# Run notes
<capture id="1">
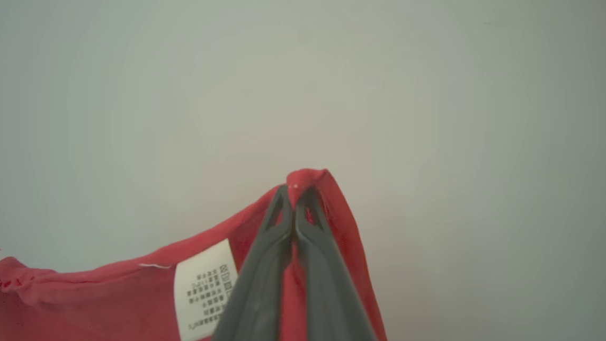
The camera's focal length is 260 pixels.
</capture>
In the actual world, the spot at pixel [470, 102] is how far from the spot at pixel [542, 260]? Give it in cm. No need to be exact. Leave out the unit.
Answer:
19
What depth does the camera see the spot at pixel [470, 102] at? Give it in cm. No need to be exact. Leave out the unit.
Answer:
28
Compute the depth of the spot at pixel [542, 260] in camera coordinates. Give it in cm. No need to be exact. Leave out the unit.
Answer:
27
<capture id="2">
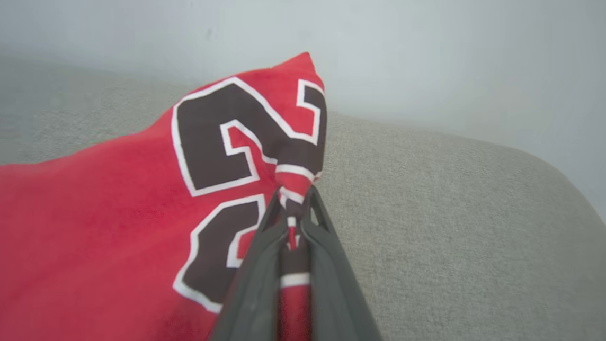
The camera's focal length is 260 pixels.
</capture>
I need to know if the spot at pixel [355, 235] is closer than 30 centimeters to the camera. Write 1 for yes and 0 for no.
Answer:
1
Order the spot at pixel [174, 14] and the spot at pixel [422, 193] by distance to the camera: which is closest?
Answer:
spot at pixel [422, 193]
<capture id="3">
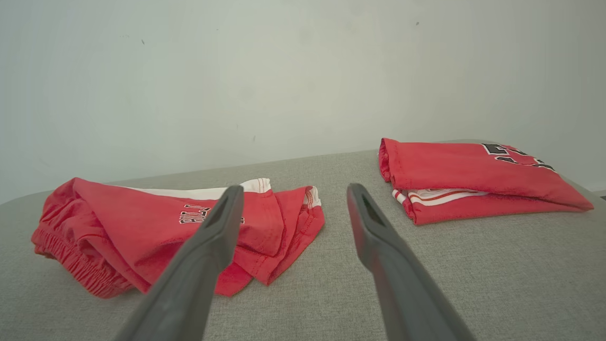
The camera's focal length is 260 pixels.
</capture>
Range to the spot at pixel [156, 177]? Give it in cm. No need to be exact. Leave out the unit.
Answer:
50
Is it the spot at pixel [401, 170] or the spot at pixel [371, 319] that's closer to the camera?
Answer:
spot at pixel [371, 319]
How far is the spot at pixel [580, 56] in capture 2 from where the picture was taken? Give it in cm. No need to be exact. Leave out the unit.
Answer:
33
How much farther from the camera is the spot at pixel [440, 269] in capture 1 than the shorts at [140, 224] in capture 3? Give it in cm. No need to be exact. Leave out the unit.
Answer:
12
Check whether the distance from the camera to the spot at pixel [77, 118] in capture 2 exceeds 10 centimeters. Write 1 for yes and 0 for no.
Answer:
1
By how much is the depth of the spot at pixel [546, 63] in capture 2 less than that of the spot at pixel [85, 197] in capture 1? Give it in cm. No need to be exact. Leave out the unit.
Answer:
15
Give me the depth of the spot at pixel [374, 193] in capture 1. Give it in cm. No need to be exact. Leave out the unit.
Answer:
36
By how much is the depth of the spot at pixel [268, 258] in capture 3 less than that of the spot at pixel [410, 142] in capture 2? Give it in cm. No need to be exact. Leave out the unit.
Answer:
4
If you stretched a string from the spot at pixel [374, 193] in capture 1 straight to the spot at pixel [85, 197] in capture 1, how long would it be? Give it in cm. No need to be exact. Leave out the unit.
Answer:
54
